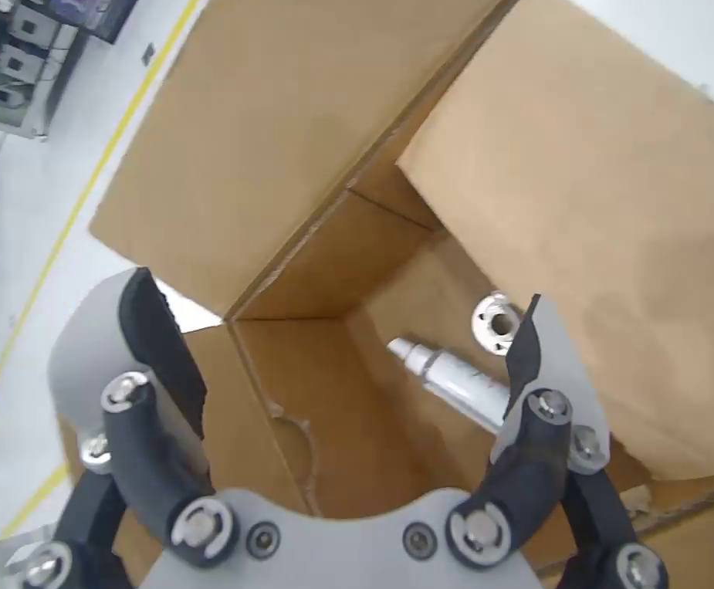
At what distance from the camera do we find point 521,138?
194 millimetres

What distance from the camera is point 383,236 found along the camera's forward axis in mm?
328

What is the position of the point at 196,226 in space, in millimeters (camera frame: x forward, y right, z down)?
(279, -124, -53)

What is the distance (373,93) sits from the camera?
23.0cm

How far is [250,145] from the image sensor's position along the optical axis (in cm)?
24.5

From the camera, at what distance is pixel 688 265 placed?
5.99 inches

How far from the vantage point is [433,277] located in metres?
0.37

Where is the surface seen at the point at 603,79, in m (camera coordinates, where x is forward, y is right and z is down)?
(0.168, 0.117, -0.102)

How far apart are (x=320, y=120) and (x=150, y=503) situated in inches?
9.07

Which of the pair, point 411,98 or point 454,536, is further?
point 411,98

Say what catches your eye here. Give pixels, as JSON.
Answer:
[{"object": "white tube", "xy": [451, 377]}]

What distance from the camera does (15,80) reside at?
237.7 centimetres

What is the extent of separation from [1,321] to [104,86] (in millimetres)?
2588

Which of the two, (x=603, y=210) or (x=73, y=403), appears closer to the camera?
(x=73, y=403)

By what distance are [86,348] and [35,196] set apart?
3871 millimetres

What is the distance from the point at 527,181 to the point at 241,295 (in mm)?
228

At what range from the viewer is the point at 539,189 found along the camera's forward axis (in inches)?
7.50

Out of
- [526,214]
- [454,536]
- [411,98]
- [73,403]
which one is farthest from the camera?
[411,98]
